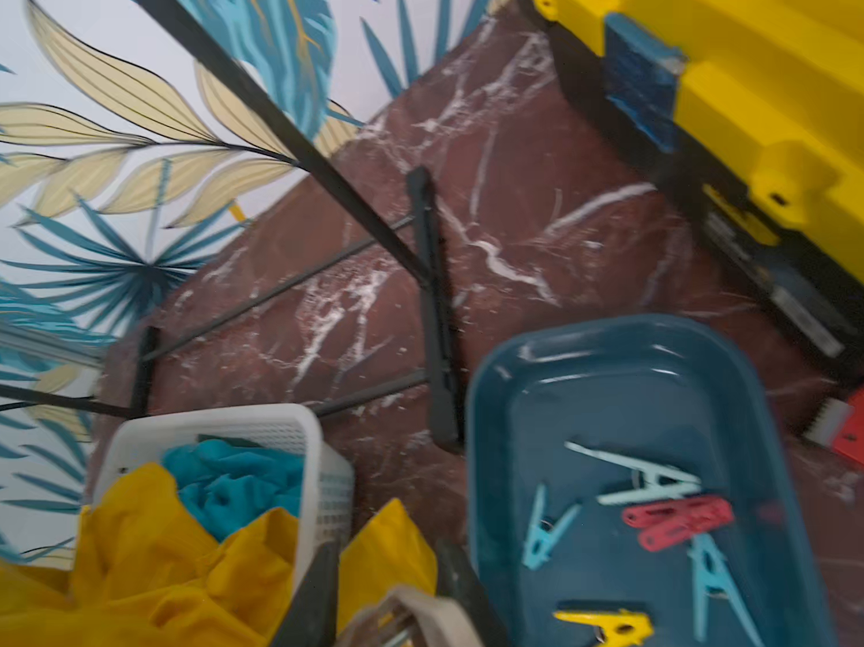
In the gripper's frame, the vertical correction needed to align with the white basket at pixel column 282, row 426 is 5 inches down.
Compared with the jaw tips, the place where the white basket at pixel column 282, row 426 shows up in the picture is higher.
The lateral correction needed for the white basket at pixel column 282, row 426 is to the left.
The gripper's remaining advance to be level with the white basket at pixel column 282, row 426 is 9 inches.
